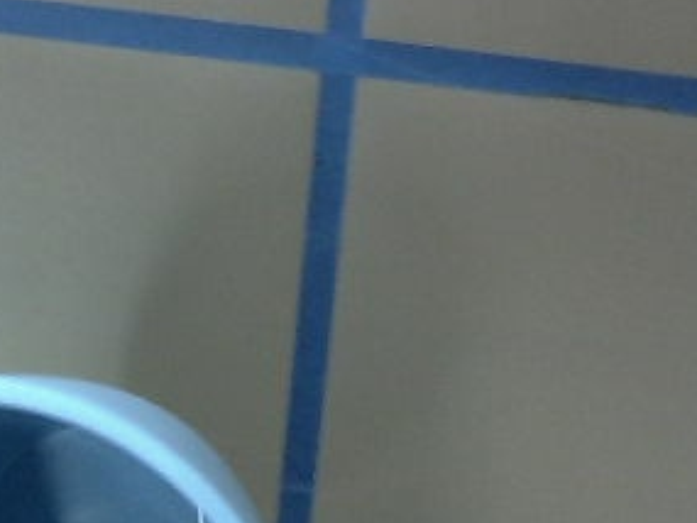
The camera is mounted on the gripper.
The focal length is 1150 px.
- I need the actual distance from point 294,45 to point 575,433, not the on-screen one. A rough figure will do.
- Approximately 13 centimetres.
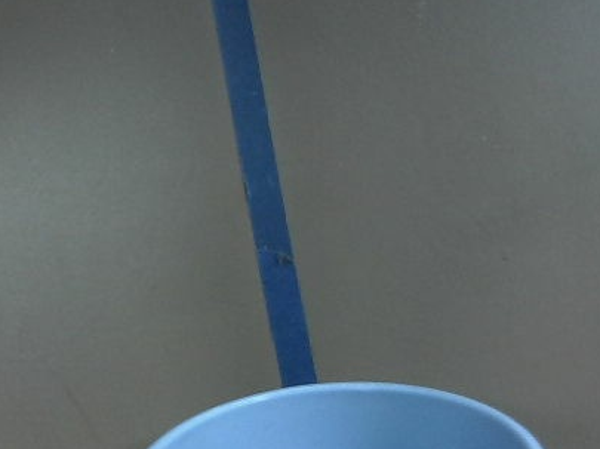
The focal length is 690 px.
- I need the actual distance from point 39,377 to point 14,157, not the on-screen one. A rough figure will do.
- Approximately 6 centimetres.
